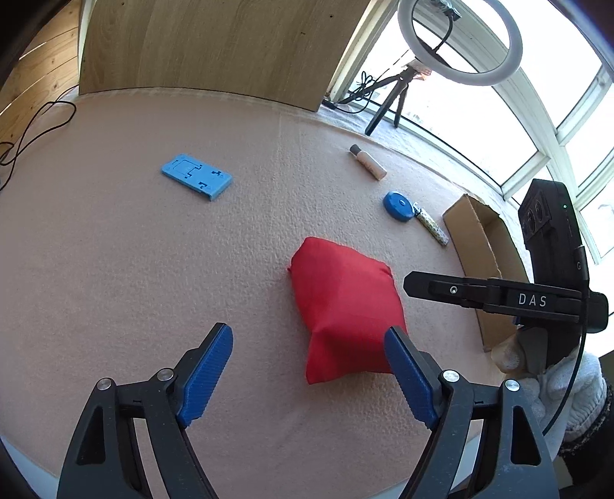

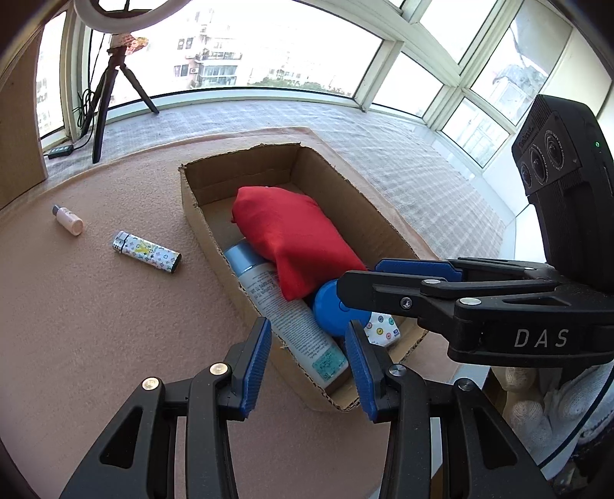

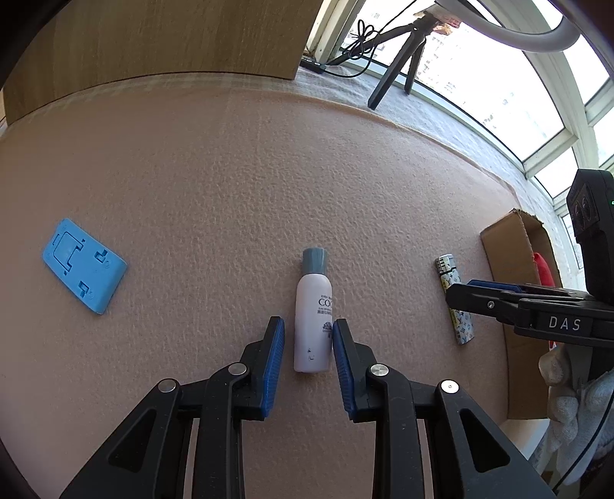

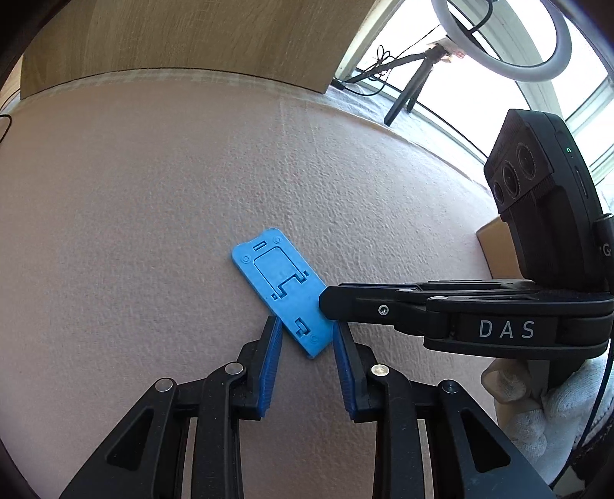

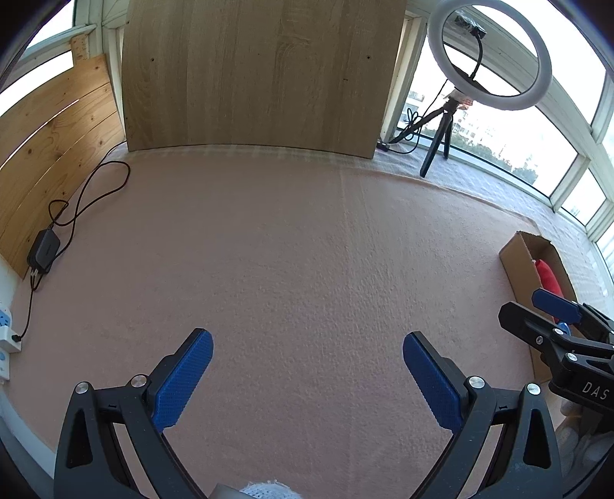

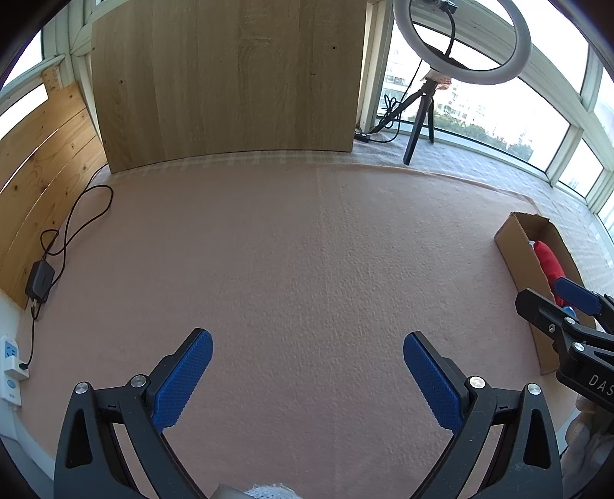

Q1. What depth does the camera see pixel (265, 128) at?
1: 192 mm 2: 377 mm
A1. 2: 377 mm

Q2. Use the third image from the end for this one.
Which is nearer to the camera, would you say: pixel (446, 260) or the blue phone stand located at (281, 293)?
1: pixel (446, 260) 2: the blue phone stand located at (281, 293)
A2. 2: the blue phone stand located at (281, 293)

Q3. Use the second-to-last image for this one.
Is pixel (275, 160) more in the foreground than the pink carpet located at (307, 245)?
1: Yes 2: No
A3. 2: No

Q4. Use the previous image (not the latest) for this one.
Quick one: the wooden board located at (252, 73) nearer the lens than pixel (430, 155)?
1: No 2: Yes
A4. 2: Yes

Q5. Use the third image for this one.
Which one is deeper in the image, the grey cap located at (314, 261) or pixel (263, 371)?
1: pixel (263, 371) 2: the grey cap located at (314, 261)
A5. 2: the grey cap located at (314, 261)

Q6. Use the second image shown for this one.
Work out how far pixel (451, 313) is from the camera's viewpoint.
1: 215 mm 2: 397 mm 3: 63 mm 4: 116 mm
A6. 3: 63 mm

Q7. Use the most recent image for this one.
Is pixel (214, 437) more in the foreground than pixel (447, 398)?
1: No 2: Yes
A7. 1: No

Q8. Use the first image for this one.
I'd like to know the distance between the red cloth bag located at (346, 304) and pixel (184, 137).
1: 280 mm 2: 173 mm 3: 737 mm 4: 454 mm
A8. 1: 280 mm

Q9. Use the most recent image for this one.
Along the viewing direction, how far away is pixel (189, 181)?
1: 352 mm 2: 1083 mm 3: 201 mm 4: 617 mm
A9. 1: 352 mm

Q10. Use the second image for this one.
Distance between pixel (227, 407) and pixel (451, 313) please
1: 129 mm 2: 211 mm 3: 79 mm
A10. 3: 79 mm

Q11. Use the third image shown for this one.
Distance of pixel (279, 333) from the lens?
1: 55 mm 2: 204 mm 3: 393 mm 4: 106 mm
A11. 4: 106 mm

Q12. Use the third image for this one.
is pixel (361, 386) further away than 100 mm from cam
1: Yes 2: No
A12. 2: No

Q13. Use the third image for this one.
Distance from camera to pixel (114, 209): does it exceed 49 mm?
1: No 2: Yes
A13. 2: Yes

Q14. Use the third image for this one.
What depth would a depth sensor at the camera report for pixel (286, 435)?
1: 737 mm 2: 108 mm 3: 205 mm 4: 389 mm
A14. 2: 108 mm

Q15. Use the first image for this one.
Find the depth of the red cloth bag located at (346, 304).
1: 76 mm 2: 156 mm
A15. 2: 156 mm

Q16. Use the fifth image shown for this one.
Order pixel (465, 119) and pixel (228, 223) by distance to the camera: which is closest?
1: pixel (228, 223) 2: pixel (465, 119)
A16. 1: pixel (228, 223)

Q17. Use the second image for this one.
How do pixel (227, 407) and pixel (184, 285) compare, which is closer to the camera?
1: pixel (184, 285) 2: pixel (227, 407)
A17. 2: pixel (227, 407)

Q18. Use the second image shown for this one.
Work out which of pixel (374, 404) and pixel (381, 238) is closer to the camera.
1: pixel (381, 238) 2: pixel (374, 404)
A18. 2: pixel (374, 404)

